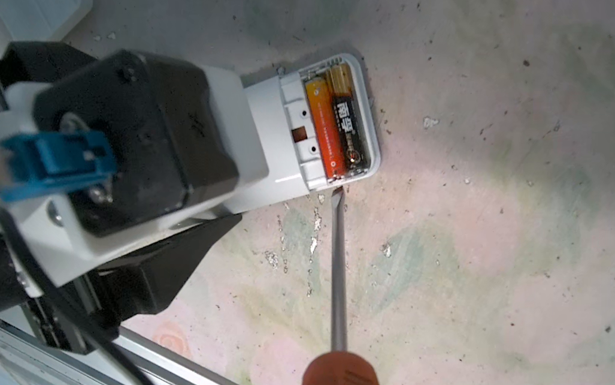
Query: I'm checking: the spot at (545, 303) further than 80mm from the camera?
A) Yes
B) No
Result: A
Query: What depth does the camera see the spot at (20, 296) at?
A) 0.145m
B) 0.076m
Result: A
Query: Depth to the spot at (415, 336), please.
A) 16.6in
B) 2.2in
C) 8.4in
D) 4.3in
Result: C
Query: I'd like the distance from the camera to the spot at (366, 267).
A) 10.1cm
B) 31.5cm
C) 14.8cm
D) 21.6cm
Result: D
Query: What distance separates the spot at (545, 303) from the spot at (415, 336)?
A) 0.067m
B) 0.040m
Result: A
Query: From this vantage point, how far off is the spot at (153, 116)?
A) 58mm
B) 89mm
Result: B
